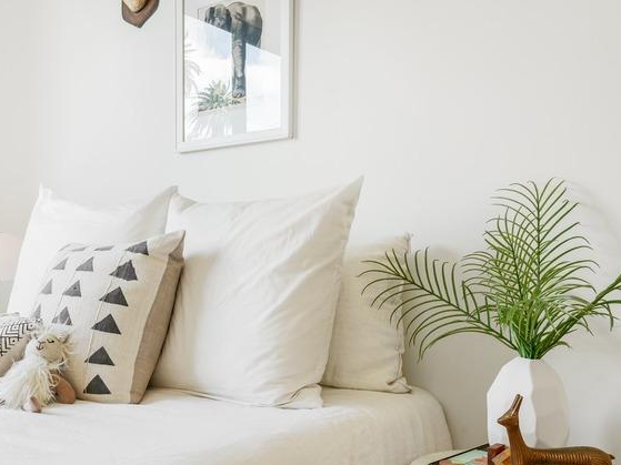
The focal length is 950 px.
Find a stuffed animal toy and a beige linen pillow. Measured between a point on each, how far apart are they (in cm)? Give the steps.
Stuffed animal toy: pixel (32, 376), depth ≈ 227.5 cm
Beige linen pillow: pixel (112, 311), depth ≈ 237.5 cm
Offset across the image ≈ 23.8 cm
Depth offset = 237.5 − 227.5 = 10.0 cm
Total distance = √(offset across the image² + depth offset²) = √(23.8² + 10.0²) = 25.8 cm
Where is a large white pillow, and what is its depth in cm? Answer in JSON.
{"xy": [256, 296], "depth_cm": 235.3}
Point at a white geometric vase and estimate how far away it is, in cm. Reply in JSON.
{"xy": [534, 405], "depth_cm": 208.9}
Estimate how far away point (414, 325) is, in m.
2.61
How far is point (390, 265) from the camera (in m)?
2.51
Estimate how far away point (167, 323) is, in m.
2.48
